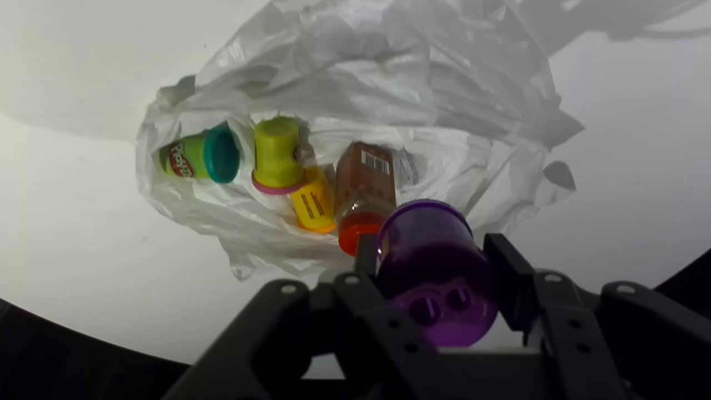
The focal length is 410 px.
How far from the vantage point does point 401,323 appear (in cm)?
9.7

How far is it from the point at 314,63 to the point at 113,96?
0.202 m

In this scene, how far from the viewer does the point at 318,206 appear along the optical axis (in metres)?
0.388

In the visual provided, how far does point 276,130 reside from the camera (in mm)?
342

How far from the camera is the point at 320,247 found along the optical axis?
40.0cm

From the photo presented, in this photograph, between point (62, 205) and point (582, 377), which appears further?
point (62, 205)

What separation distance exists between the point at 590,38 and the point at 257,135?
279mm

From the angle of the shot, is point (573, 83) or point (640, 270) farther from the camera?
point (640, 270)

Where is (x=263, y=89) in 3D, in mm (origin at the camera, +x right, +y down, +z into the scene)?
(-67, -81, 289)

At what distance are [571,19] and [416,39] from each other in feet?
0.418

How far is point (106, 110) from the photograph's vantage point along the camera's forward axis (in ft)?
1.209

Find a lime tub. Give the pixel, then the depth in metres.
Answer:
[278,153], 0.345 metres

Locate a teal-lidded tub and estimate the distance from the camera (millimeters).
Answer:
(191, 155), 345 millimeters

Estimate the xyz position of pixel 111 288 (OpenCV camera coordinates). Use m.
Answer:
(-0.360, 0.125, 0.599)

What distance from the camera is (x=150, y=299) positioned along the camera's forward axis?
0.626 metres

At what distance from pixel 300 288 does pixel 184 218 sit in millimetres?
299

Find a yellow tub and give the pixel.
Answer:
(315,202)

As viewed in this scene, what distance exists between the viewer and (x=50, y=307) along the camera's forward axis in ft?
2.119

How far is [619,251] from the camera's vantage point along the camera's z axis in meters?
0.552

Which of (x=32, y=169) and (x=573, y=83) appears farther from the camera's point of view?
(x=32, y=169)
